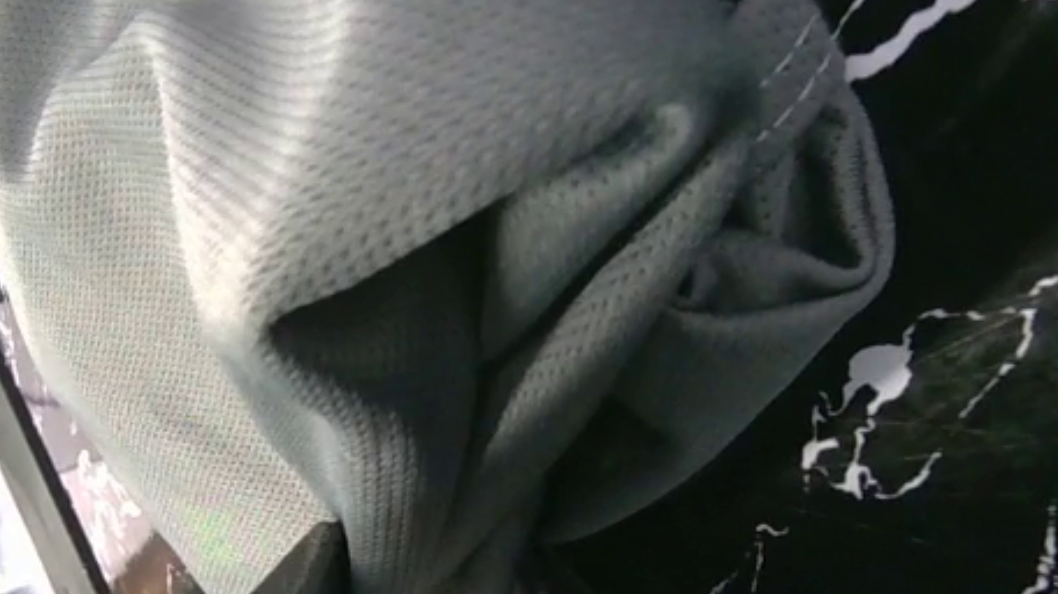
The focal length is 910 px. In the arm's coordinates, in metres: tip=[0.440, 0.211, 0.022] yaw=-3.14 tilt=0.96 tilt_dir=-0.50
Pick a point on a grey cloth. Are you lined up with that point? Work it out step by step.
Grey cloth: at (414, 219)
Spot straight below the gripper: (488, 513)
Offset right in the picture: about 0.031 m, after correcting for the viewing angle (in raw pixels, the point is left of the landing spot)
Offset up in the picture: about 0.063 m
Picture right, in the arm's axes = (cos(yaw), sin(yaw)) = (cos(-3.14), sin(-3.14)) = (-1.000, -0.002)
Picture up, in the arm's axes = (-sin(yaw), cos(yaw)) = (0.002, -1.000)
Move = offset right * picture right + offset up * picture up = 0.031 * (-1.000, -0.002) + 0.063 * (0.002, -1.000) = (-0.031, -0.063) m
Goal = tip + move = (0.440, 0.211) + (-0.031, -0.063) = (0.409, 0.148) m
Length of the move = sqrt((-0.031)^2 + (-0.063)^2) = 0.070 m
Lined up (within 0.02 m)? 0.070 >= 0.02, so no
